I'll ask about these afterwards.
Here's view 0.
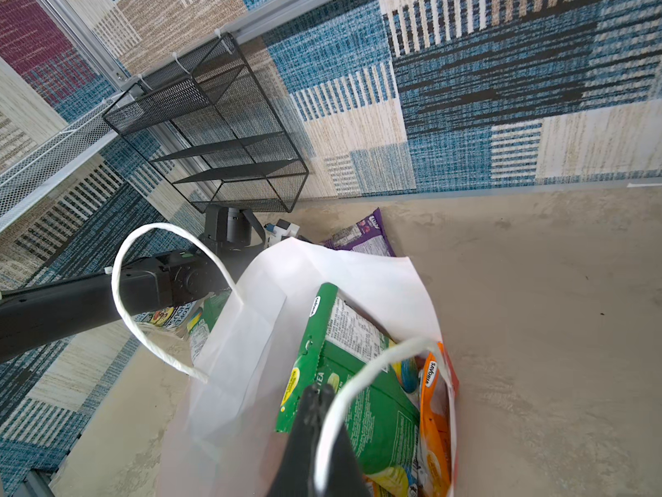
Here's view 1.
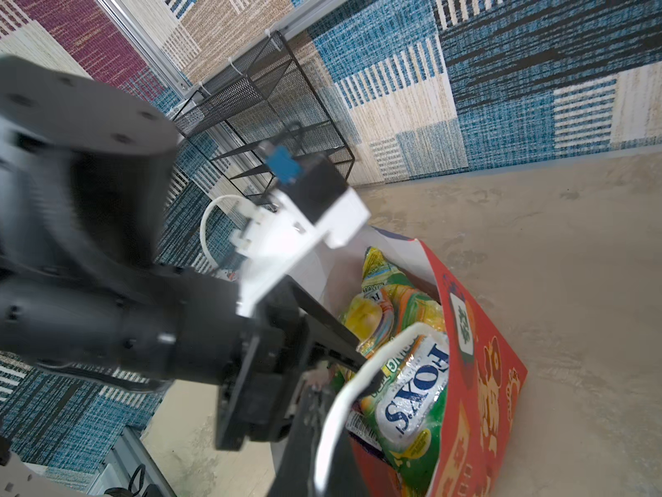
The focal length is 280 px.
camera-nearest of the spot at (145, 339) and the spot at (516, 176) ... the spot at (145, 339)
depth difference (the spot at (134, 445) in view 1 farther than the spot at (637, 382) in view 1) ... 31.8 cm
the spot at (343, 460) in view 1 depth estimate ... 6.5 cm
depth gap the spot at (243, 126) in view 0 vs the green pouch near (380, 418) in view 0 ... 43.0 cm
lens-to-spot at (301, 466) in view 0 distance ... 6.2 cm
